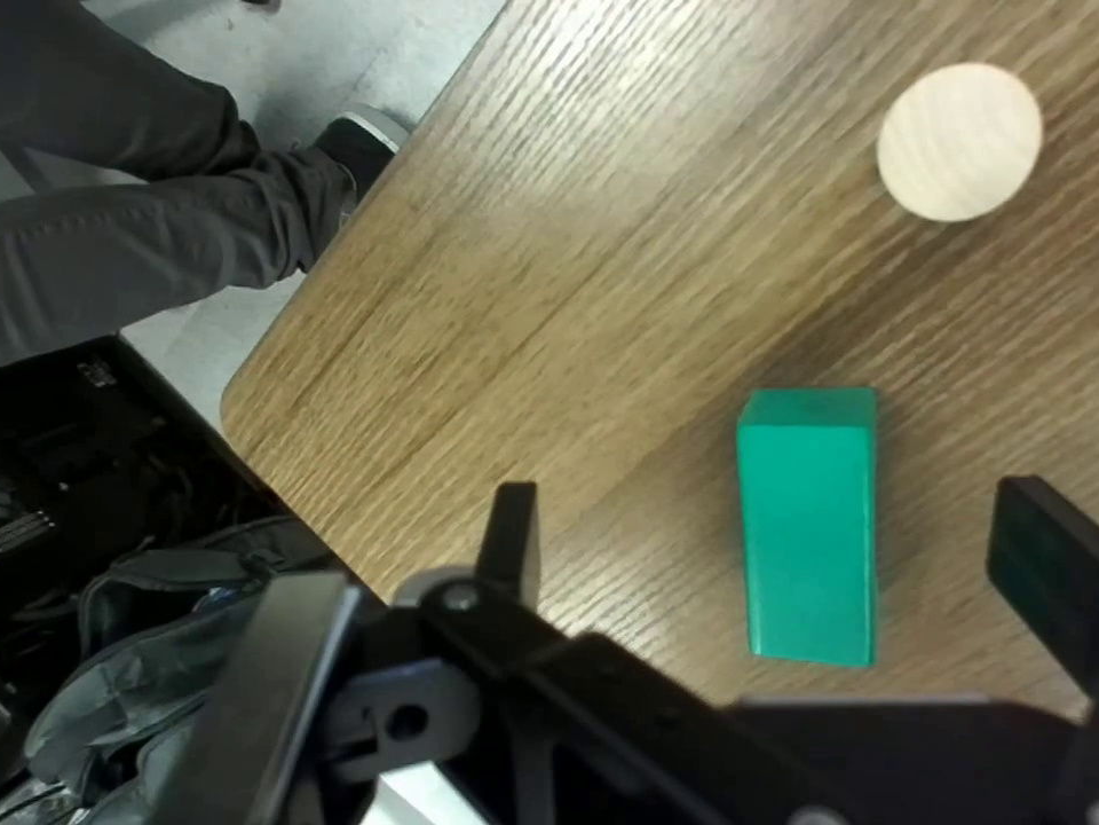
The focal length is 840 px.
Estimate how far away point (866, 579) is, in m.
0.18
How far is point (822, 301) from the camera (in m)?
0.20
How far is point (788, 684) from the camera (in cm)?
23.7
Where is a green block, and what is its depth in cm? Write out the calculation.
Position in the image: (806, 427)
Edge pixels: (744, 527), (874, 527)
Size in the image = 874 - 744 = 130 px
Physical size: about 2.8 cm
Depth = focal length * physical size / size in the image = 840 * 2.8 / 130 = 18.1 cm
